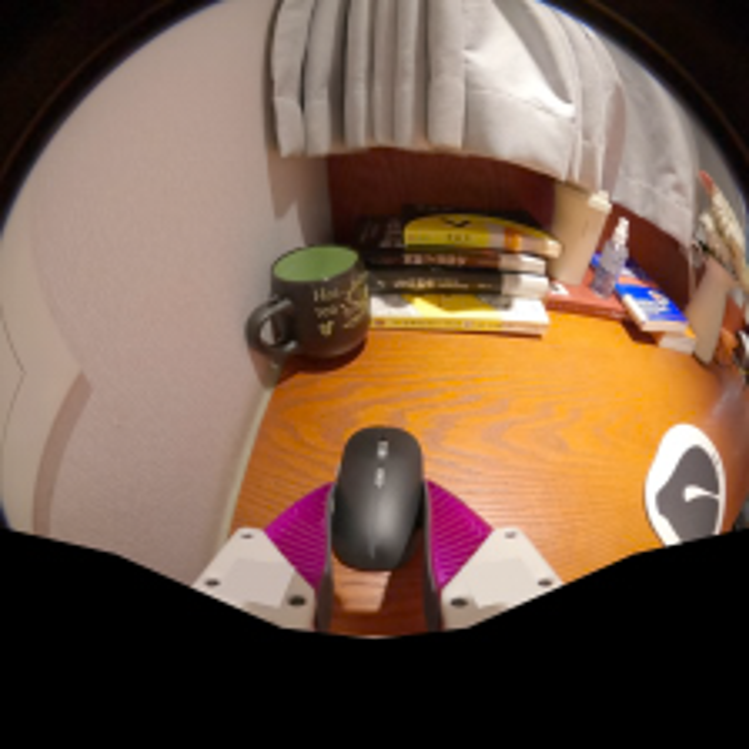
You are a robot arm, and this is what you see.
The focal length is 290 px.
Do you know how wide the cup at (319, 305) is?
A) 175 mm
B) 89 mm
B
What distance is the cup at (319, 305) from the camera at?
A) 420 mm
B) 774 mm
C) 228 mm
C
